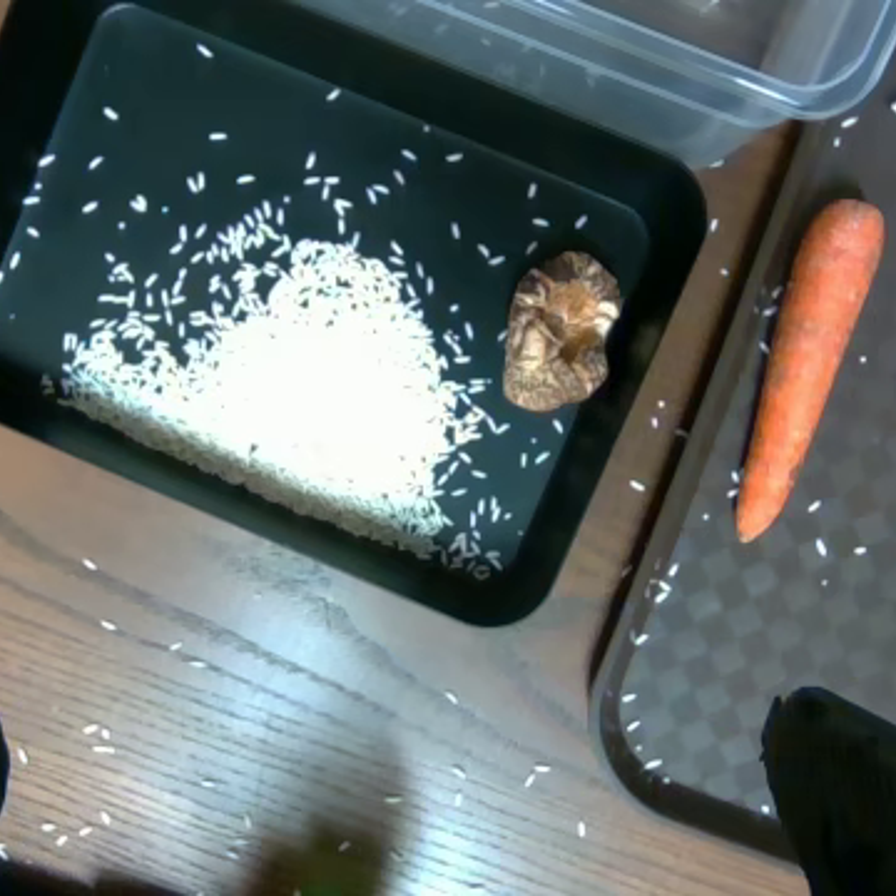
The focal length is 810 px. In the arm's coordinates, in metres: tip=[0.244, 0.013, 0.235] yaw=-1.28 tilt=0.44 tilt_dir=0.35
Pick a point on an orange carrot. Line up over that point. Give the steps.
Orange carrot: pixel (842, 245)
Going straight down, the gripper lands at: (397, 520)
Offset right in the image ≈ 0.166 m
Offset up in the image ≈ 0.109 m
Image right, in the arm's axes = (cos(yaw), sin(yaw)) = (cos(-1.28), sin(-1.28)) = (0.287, -0.958)
Image up, in the arm's axes = (-sin(yaw), cos(yaw)) = (0.958, 0.287)
Move = offset right × image right + offset up × image up = 0.166 × (0.287, -0.958) + 0.109 × (0.958, 0.287) = (0.152, -0.128) m
Goal = tip + move = (0.244, 0.013) + (0.152, -0.128) = (0.396, -0.115) m
Distance to move = √(0.152² + (-0.128)²) = 0.199 m
Lined up already (within 0.02 m)? 0.199 ≥ 0.02, so no
